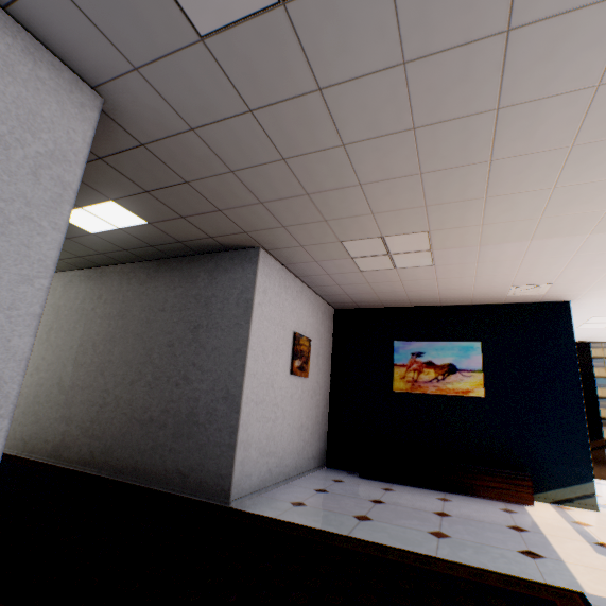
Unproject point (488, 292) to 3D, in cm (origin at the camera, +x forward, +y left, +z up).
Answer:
(535, -292, 16)

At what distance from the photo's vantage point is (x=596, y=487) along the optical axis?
6.30 meters

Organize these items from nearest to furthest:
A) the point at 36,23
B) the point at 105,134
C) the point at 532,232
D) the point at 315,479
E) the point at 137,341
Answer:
the point at 36,23, the point at 105,134, the point at 532,232, the point at 137,341, the point at 315,479

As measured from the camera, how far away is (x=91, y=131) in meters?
2.22

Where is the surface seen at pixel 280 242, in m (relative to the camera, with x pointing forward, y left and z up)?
(4.21, 0.28, 0.75)

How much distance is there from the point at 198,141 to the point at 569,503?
6.44m

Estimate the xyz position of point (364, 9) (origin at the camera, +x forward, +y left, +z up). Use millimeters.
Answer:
(1667, -298, 1427)

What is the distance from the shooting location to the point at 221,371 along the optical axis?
4.08 metres

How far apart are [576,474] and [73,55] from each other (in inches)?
279

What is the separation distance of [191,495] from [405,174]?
3.94m

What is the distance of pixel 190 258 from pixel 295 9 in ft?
11.8

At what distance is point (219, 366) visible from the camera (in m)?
4.11

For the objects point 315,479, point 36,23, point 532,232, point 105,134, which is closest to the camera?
point 36,23

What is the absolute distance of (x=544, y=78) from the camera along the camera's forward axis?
1932 mm

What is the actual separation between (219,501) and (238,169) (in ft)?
11.0

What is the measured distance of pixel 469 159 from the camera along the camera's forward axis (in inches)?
102

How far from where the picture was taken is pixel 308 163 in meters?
2.78

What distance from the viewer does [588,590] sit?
94.8 inches

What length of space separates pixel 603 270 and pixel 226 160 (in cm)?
468

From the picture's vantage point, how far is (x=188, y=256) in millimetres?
4856

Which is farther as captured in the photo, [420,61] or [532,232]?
[532,232]

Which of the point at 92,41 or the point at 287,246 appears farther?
the point at 287,246
